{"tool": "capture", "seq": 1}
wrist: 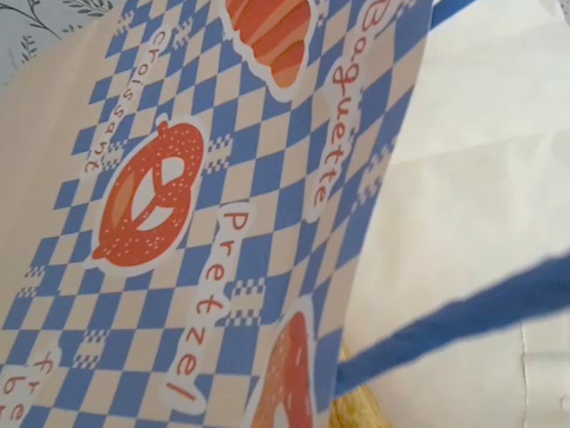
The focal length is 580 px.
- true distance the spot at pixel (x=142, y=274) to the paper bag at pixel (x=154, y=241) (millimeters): 10
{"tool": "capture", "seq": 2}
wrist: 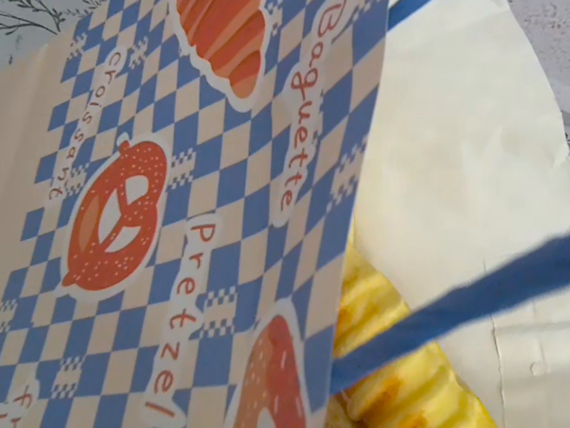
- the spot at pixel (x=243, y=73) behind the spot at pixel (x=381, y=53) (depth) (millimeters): 49
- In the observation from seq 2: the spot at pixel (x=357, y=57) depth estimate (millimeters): 129
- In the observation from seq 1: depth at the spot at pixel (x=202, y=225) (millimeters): 170
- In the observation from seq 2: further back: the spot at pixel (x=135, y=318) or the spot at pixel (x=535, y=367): spot at pixel (x=535, y=367)
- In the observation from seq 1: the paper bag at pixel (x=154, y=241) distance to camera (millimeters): 182
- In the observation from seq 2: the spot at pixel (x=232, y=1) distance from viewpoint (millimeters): 184
